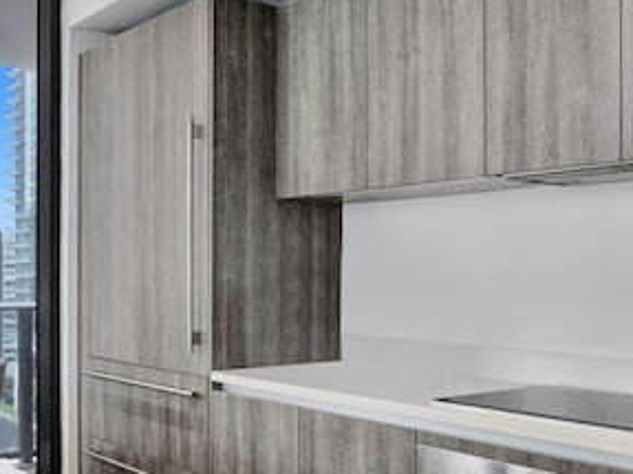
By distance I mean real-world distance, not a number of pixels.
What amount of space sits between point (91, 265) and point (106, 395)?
21.0 inches

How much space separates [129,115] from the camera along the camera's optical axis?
3.14 m

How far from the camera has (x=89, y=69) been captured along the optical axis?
3.39m

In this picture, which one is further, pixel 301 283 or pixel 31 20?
pixel 31 20

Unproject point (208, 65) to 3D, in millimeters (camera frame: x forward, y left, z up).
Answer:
(2774, 363, 569)

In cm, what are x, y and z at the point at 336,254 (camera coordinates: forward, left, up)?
(312, -6, -7)

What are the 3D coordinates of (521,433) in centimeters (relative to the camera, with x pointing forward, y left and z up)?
(178, -41, -40)

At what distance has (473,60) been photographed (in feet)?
7.58

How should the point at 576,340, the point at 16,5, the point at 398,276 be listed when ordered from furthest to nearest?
the point at 16,5, the point at 398,276, the point at 576,340

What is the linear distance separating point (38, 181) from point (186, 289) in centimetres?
113

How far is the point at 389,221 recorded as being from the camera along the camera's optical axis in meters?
2.95

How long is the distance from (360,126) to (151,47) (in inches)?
36.5

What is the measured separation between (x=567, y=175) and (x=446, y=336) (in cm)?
72

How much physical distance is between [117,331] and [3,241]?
54.4 inches

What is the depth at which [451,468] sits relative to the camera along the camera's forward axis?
6.26 feet

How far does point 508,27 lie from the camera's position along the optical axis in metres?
2.23

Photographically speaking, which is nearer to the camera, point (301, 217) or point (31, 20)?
point (301, 217)

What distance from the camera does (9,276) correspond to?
415 cm

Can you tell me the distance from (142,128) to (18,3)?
1416 millimetres

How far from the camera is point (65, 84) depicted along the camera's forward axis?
3.50m

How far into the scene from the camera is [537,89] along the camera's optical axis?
2.17 m

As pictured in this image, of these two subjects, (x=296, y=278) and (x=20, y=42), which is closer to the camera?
(x=296, y=278)

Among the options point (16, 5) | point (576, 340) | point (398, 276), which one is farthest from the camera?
point (16, 5)
